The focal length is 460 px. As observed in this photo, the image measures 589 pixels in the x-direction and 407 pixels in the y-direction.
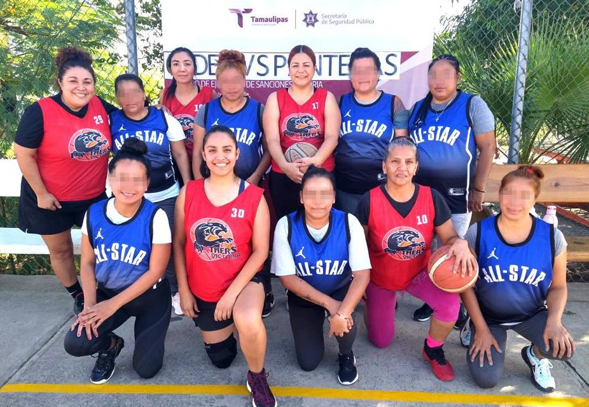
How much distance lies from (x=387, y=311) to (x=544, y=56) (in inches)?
117

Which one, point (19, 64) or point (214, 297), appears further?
point (19, 64)

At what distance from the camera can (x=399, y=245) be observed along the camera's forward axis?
124 inches

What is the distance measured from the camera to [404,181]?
2996mm

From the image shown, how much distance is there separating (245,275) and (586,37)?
13.0 ft

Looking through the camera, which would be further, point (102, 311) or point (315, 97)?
point (315, 97)

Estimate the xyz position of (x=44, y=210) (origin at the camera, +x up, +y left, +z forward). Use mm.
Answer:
(-53, 1882, 3443)

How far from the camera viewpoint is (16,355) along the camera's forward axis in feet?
10.8

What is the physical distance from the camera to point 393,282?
3256mm

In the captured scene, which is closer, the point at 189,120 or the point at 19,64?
the point at 189,120

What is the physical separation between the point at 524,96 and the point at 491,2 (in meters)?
4.54

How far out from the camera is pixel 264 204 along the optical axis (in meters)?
2.99

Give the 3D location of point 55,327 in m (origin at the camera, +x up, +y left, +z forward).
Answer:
(-1.01, 1.93, 3.68)

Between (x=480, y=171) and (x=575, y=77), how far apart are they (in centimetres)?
161

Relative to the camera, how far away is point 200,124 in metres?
3.57

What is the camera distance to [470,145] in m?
3.36

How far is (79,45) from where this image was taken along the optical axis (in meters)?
5.91

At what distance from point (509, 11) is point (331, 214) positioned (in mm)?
6605

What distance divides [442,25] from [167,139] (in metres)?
3.78

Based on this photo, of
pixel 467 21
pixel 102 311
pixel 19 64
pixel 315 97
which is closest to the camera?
pixel 102 311

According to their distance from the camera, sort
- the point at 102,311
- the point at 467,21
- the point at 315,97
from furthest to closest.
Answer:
the point at 467,21
the point at 315,97
the point at 102,311

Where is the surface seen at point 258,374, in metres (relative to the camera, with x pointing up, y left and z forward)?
(-1.04, 0.22, 2.78)

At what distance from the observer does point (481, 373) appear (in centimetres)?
287
